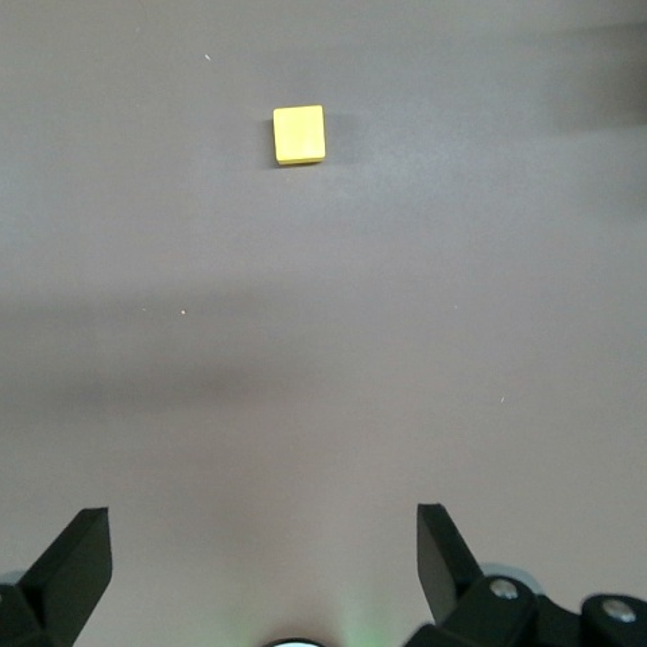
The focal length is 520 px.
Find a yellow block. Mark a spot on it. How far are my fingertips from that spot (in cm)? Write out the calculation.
Where the fingertips would meet: pixel (264, 515), depth ≈ 16.4 cm
Yellow block: pixel (299, 127), depth ≈ 51.6 cm
Ahead = object depth - fingertip depth = 51.6 - 16.4 = 35.2 cm
Right of the fingertips ≈ 1.2 cm
Down from the fingertips ≈ -25.6 cm
Total distance = sqrt(ahead^2 + right^2 + down^2) = sqrt(35.2^2 + 1.2^2 + (-25.6)^2) = 43.5 cm
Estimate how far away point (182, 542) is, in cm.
66.4
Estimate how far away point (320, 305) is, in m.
0.601
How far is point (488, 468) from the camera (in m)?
0.641
